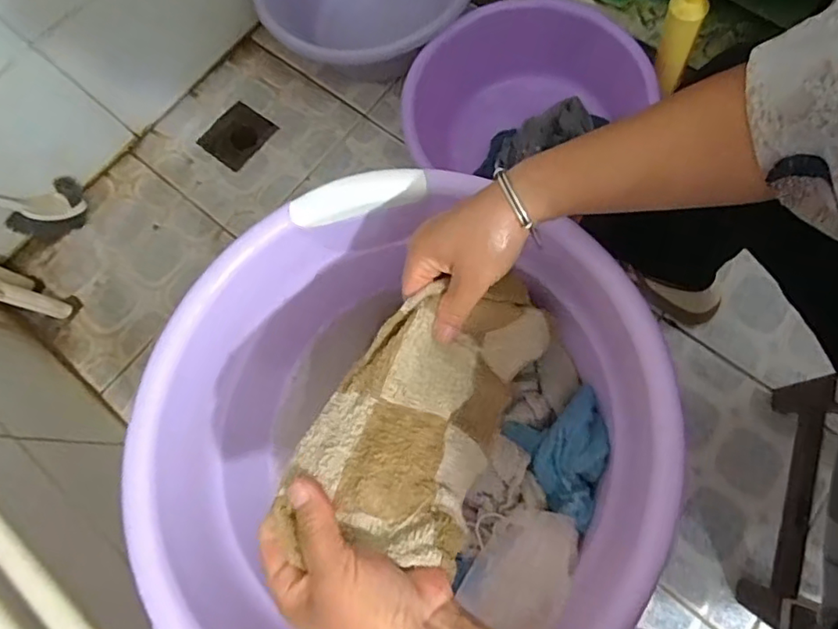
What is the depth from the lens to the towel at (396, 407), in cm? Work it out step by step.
Edge pixels: (516, 276), (396, 565)
Actual span parallel to the image plane ~ 21.9 cm
Span in the image = sqrt((516 - 396)**2 + (565 - 276)**2) = 313 px
Focal length ~ 580 px
Distance = focal length * actual span / span in the image = 580 * 21.9 / 313 = 40.6 cm
